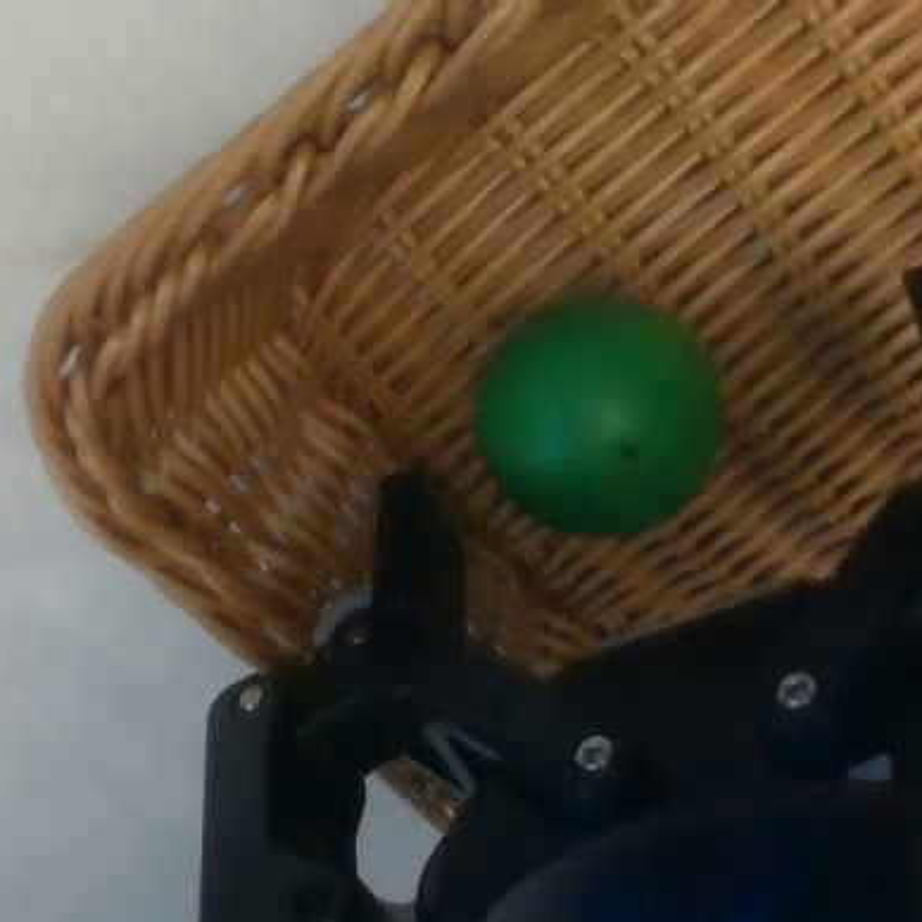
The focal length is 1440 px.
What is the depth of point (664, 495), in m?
0.256
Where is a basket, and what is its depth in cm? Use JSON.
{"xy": [158, 428], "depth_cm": 25.0}
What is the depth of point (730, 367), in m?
0.279
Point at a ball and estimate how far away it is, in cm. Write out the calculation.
Position in the image: (600, 412)
Edge pixels: (476, 415), (723, 415)
Size in the image = 723 - 476 = 247 px
Real size ≈ 4.5 cm
Distance = focal length × real size / size in the image = 1440 × 4.5 / 247 = 26.2 cm
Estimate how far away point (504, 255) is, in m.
0.269
